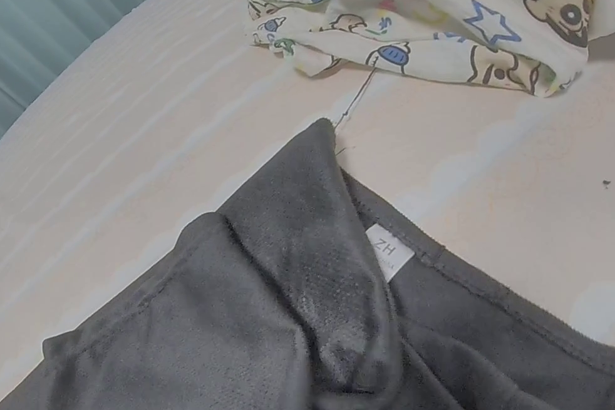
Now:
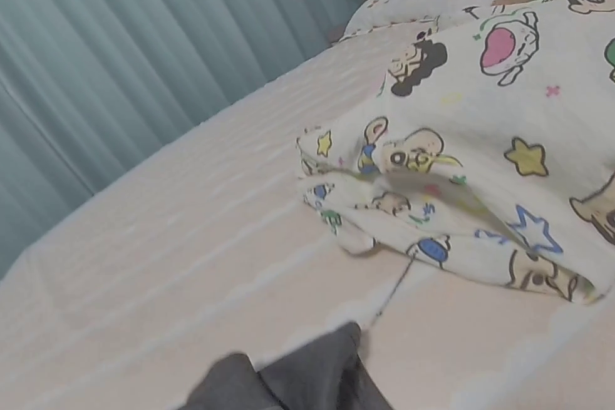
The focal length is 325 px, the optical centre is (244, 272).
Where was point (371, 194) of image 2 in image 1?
[324, 21]
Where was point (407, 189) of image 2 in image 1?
[362, 8]
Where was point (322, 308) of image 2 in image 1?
[287, 125]
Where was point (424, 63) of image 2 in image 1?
out of view
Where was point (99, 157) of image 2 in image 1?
[28, 67]
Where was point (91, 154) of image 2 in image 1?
[18, 66]
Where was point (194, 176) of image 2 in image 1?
[133, 54]
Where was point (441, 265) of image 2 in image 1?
[403, 70]
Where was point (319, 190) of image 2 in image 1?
[270, 25]
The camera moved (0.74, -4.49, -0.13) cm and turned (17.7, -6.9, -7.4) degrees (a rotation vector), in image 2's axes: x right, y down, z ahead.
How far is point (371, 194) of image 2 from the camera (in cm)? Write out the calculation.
Match in image 1: (324, 21)
Lens distortion: too large to triangulate
Depth by eye ≈ 22.6 cm
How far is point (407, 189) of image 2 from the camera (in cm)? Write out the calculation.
Match in image 1: (362, 8)
Lens distortion: too large to triangulate
Depth by eye ≈ 19.1 cm
